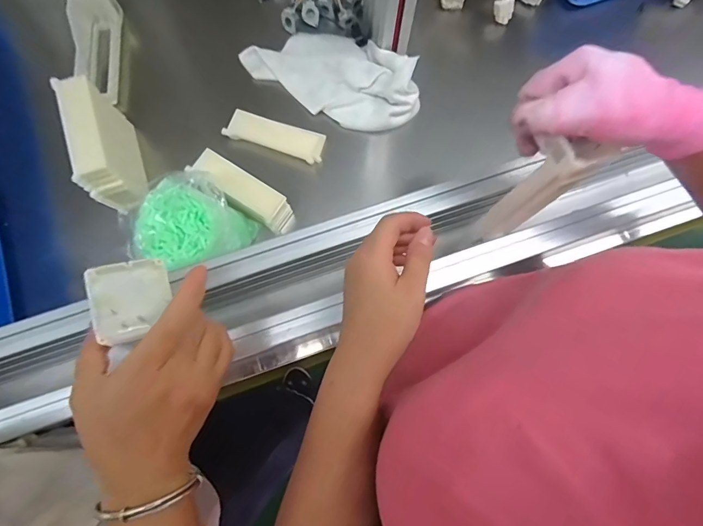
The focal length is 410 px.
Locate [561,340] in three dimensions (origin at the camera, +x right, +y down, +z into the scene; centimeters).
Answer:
(12.2, 4.5, 23.6)

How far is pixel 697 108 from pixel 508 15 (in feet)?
1.36

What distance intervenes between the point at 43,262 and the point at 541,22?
827 mm

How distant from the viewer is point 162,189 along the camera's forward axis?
457 millimetres

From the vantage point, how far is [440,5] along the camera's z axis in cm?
62.1

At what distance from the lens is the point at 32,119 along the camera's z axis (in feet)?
2.08

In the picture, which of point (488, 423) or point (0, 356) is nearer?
point (488, 423)

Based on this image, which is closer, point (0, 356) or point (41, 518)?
point (41, 518)

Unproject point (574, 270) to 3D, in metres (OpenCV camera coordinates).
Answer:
(0.155, 0.005, 0.281)

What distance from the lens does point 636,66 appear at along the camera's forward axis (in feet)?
0.94

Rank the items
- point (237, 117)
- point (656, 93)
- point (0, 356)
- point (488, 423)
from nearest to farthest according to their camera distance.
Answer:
point (488, 423)
point (656, 93)
point (0, 356)
point (237, 117)

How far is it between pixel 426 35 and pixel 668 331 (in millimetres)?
625

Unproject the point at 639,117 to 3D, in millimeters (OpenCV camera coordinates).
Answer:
(197, -100, 278)

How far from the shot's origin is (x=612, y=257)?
276 mm

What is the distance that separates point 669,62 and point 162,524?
88.8 centimetres

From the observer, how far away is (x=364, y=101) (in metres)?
0.57

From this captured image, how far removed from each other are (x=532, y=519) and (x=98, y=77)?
2.468 feet

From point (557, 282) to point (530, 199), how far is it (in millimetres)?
94

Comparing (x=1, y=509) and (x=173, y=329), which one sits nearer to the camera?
(x=173, y=329)

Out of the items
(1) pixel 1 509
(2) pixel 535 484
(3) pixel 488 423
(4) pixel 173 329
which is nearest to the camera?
(2) pixel 535 484

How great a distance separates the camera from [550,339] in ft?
0.79

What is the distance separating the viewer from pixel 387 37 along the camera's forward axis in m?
0.55

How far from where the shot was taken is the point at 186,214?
1.552 feet
